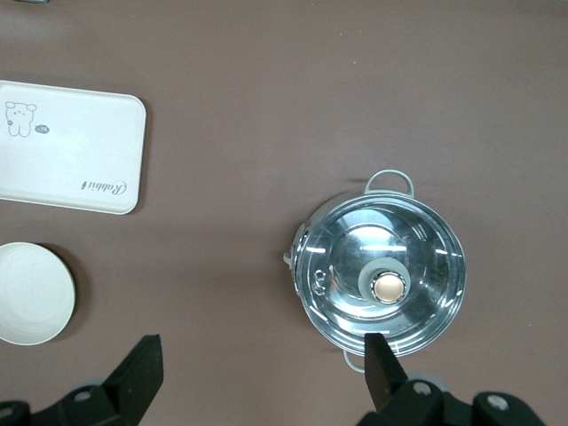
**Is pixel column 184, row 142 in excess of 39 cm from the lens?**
yes

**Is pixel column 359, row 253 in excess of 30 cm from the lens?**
yes

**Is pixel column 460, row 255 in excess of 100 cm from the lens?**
no

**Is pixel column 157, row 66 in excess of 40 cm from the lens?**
yes

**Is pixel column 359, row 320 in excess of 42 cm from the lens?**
yes

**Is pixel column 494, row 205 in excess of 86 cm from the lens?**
no

